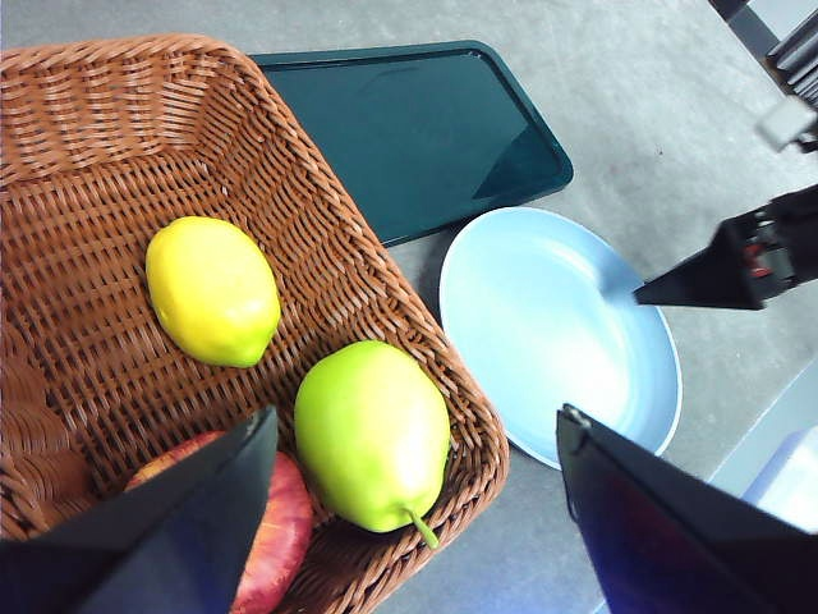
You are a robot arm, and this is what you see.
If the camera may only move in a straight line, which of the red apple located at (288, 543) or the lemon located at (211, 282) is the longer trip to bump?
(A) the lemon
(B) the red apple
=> A
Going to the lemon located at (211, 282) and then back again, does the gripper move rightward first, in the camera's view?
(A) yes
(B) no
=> B
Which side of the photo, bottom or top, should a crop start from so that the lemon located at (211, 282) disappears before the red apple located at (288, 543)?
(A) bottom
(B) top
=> B
